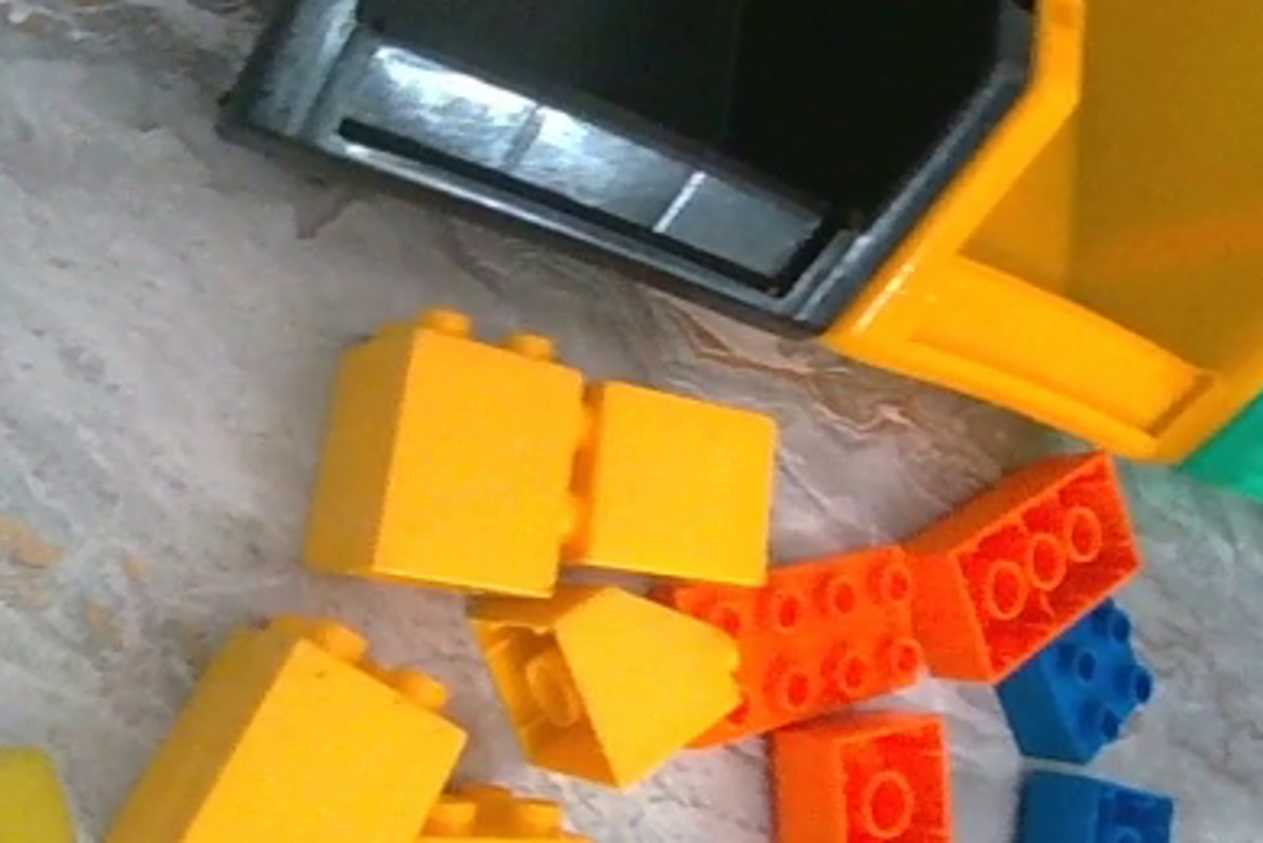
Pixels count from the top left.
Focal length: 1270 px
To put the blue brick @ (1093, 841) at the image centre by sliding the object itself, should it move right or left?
left
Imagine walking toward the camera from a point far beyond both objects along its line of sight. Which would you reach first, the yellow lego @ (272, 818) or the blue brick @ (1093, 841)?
the blue brick
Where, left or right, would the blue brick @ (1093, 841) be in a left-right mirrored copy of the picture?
left
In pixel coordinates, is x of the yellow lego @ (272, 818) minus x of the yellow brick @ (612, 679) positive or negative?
negative
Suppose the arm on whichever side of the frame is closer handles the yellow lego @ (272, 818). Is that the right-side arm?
no
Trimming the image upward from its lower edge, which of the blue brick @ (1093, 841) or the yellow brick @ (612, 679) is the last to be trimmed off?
the yellow brick
